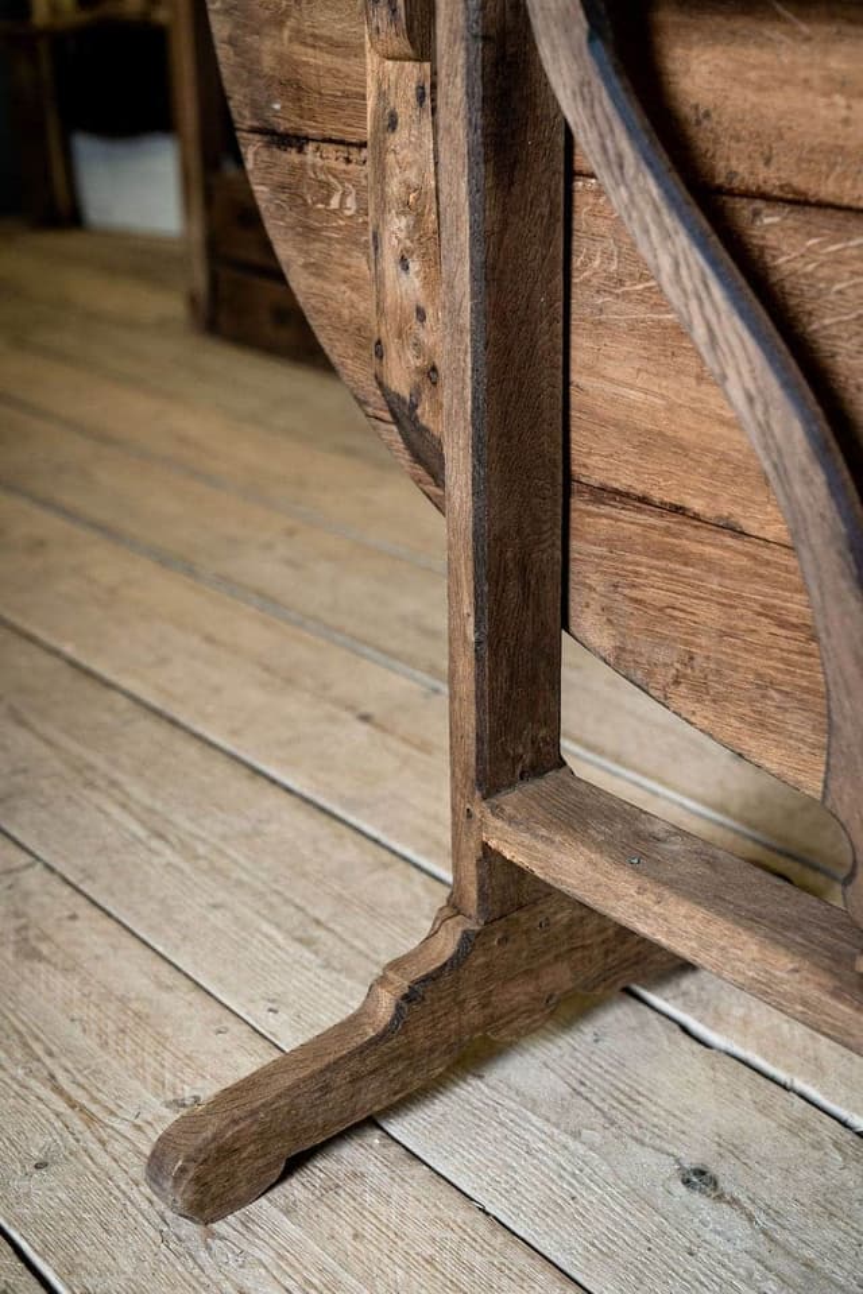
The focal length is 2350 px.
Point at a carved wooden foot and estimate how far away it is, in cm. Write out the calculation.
Pixel: (390, 1046)
Opposite edges: (155, 1188), (608, 921)
Size in pixels = √((608 − 155)² + (1188 − 921)²) = 526 px
Actual size ≈ 29.0 cm
Depth = focal length × actual size / size in pixels = 2350 × 29.0 / 526 = 129.6 cm
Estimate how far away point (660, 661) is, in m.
1.215
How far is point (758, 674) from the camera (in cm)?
116.2
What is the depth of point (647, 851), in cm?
121.0
